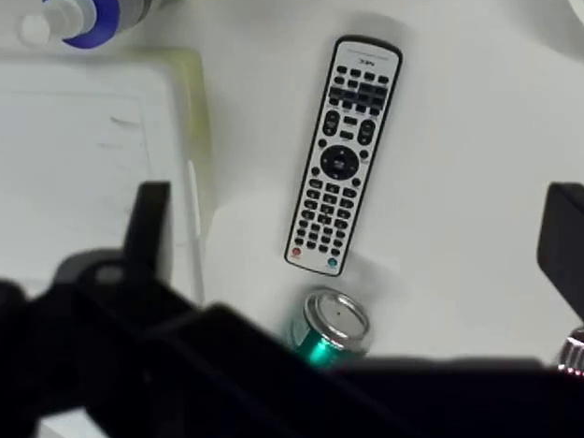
How wide does the hand have to open to take the remote?
[1] 0.049 m [2] 0.029 m [3] 0.142 m [4] 0.083 m
[1] 0.049 m
For this image, determine the depth of the remote.
[1] 1.057 m [2] 0.505 m [3] 0.731 m
[2] 0.505 m
